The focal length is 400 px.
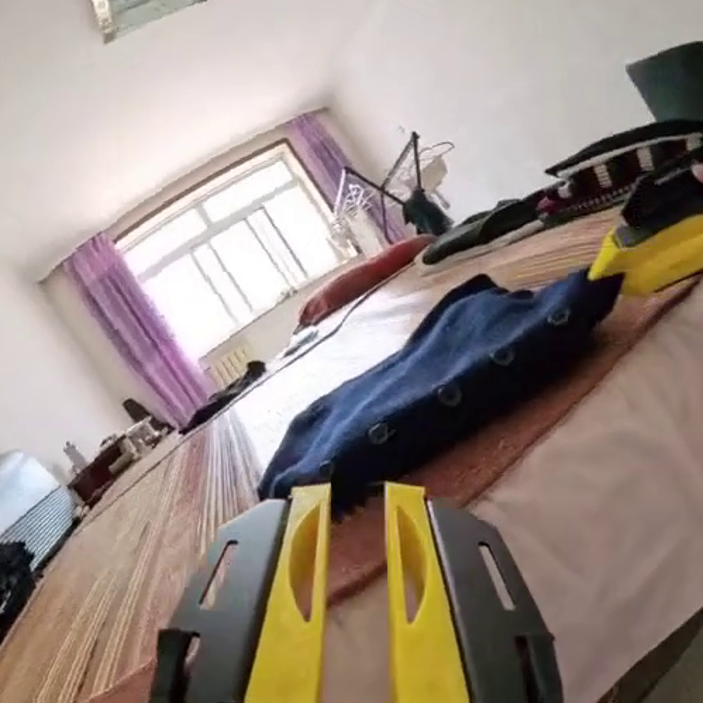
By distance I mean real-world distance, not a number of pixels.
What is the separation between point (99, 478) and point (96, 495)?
0.188 metres

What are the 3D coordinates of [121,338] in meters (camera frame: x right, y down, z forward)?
(-2.815, -0.316, 4.582)

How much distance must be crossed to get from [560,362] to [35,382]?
4115 millimetres

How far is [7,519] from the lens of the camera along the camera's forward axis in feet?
5.285

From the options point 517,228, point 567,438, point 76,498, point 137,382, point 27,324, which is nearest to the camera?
point 567,438

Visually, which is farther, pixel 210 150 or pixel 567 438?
pixel 210 150

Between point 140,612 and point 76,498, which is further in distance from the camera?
point 76,498

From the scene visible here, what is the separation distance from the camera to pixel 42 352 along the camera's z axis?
3.484 m

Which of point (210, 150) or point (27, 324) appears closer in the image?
point (27, 324)

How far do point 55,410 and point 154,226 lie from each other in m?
2.783

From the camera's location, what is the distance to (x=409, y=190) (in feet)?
12.977

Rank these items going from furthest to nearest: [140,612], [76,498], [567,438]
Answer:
1. [76,498]
2. [140,612]
3. [567,438]

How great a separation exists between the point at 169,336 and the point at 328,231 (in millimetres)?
2460

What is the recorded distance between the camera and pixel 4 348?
282.8cm

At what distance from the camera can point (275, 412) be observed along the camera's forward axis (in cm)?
94.8

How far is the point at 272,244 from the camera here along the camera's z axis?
540.3 centimetres

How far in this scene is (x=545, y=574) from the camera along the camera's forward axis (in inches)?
7.34

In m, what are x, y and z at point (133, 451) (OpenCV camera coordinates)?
(-1.671, 0.663, 2.713)

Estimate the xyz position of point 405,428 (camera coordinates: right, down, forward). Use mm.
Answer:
(44, 61, 321)

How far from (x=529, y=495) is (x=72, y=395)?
178.99 inches

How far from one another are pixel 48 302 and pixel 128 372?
4.706 ft

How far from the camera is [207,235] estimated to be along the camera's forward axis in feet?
16.916

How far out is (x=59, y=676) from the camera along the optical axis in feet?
1.033
